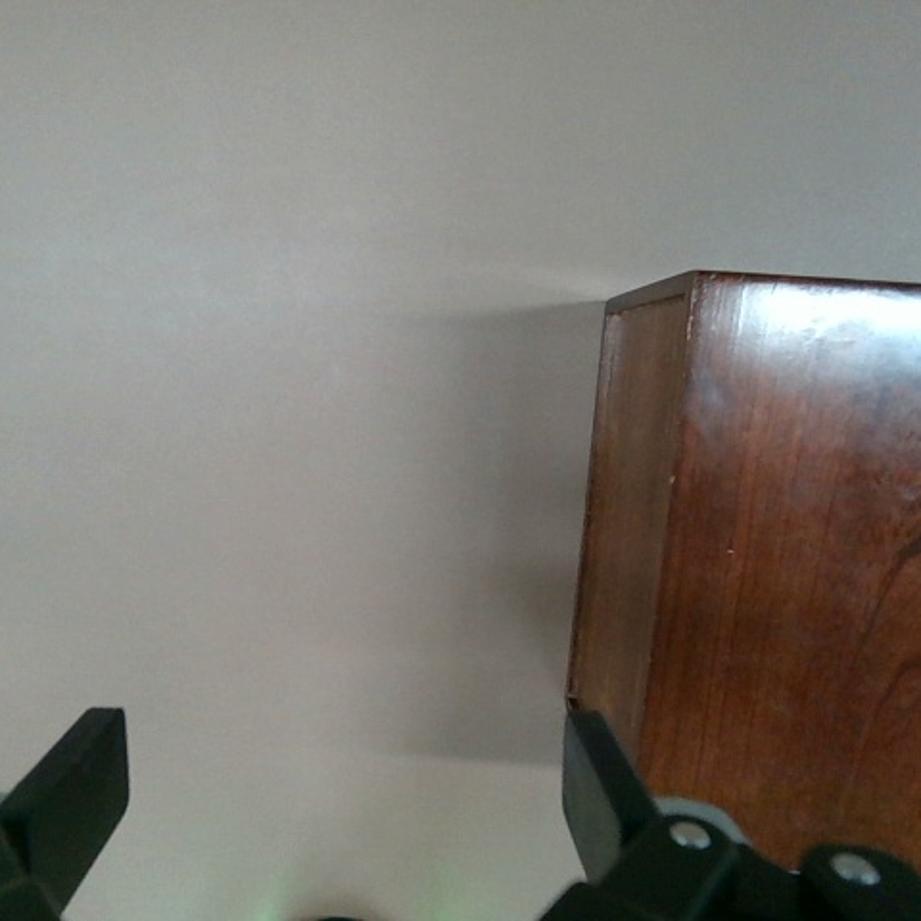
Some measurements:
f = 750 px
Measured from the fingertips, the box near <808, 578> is 0.35 meters away.
